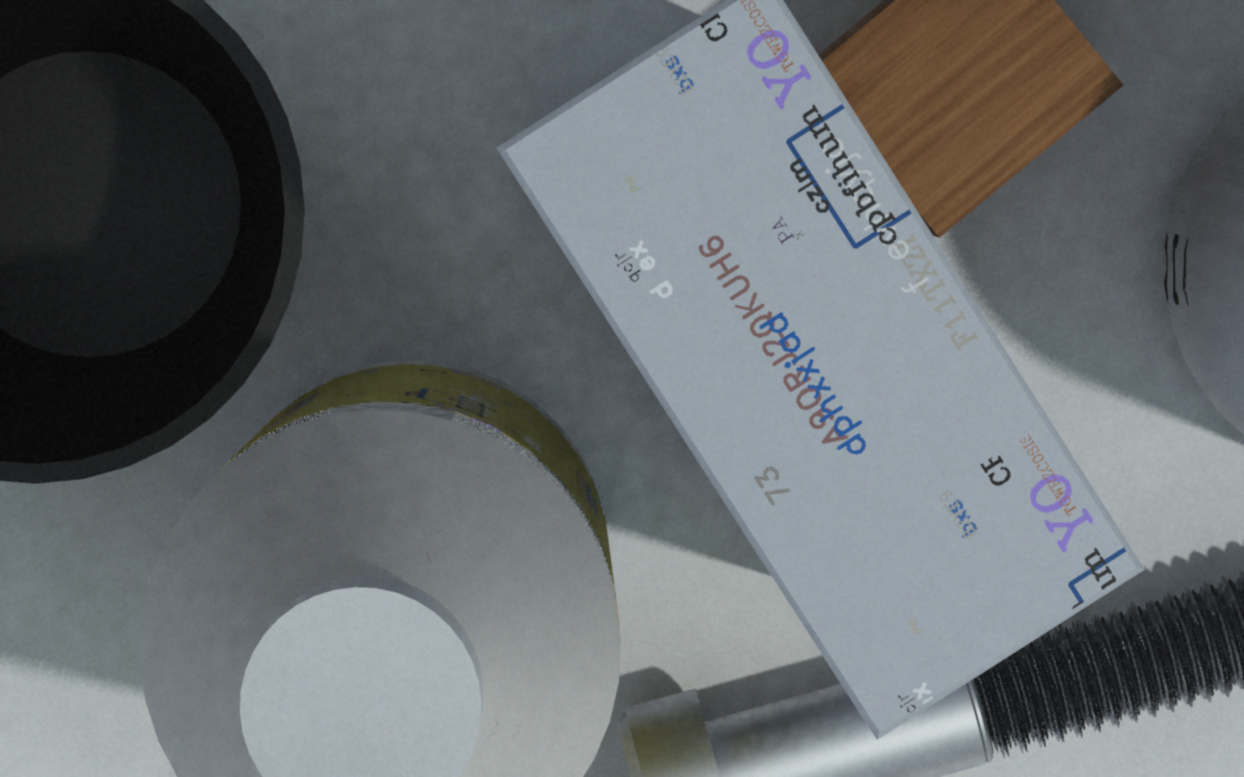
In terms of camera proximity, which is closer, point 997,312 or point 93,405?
point 93,405

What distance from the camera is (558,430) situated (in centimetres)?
66.0

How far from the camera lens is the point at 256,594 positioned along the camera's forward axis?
0.524 metres

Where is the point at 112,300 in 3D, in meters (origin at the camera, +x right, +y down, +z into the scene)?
(-0.086, -0.015, 0.673)

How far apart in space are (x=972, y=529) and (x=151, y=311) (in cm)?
21.5

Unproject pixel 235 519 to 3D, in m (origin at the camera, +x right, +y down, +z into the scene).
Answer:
(-0.052, 0.018, 0.539)

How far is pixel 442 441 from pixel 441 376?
94 mm

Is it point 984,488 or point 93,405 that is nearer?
point 984,488

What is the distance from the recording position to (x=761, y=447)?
19.59 inches

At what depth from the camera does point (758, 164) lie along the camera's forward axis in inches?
19.51

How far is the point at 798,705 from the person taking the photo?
26.11 inches

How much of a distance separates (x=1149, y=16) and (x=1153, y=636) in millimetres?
105

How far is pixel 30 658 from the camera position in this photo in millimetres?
680

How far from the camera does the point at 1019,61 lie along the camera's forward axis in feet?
2.068

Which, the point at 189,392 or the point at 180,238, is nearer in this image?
the point at 189,392

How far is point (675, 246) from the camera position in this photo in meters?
0.496

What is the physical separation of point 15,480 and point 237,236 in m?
0.084
